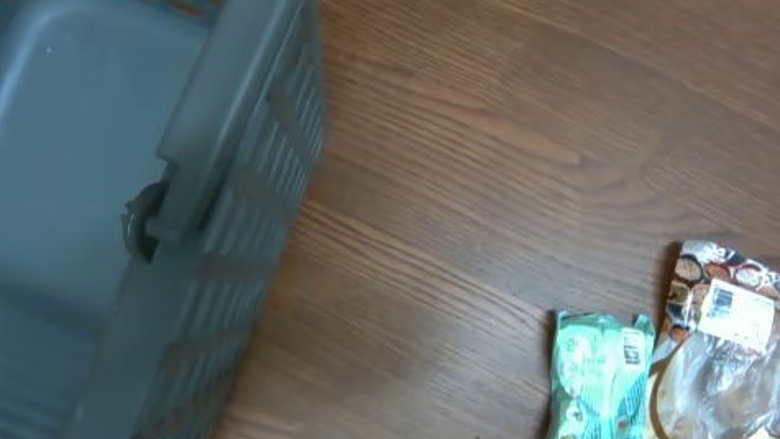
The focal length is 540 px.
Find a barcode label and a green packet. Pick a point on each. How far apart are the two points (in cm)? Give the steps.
Barcode label: at (739, 309), depth ~ 38.3 cm
Green packet: at (603, 349), depth ~ 39.0 cm
Difference across the image ~ 10.2 cm
Depth difference = 39.0 - 38.3 = 0.7 cm
Total distance = sqrt(difference across the image**2 + depth difference**2) = sqrt(10.2**2 + 0.7**2) = 10.2 cm
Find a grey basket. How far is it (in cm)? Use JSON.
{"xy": [89, 94], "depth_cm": 38.1}
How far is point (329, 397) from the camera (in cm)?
40.5
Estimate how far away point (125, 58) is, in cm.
38.4
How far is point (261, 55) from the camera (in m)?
0.16
